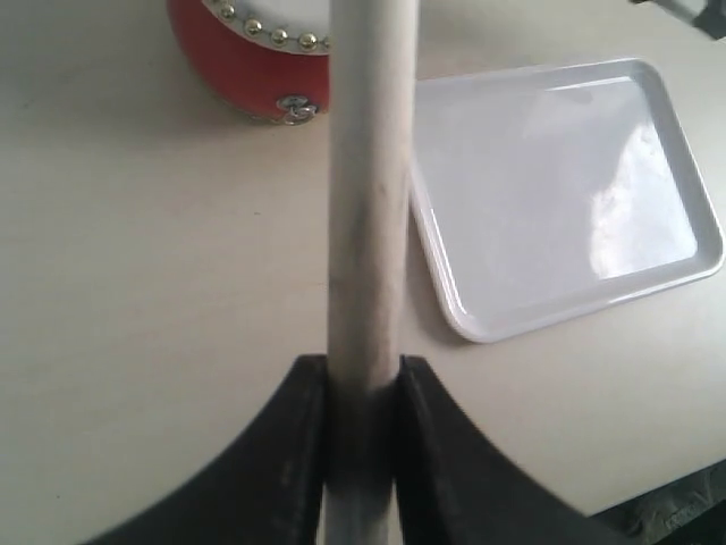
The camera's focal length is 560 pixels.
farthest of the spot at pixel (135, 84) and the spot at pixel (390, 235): The spot at pixel (135, 84)
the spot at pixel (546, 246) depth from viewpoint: 41.8 cm
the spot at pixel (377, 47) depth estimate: 7.9 cm
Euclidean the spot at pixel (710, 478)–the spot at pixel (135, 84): 49.3 cm
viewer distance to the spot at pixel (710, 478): 42.0 cm
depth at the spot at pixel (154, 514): 6.3 cm
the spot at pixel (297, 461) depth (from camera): 7.7 cm
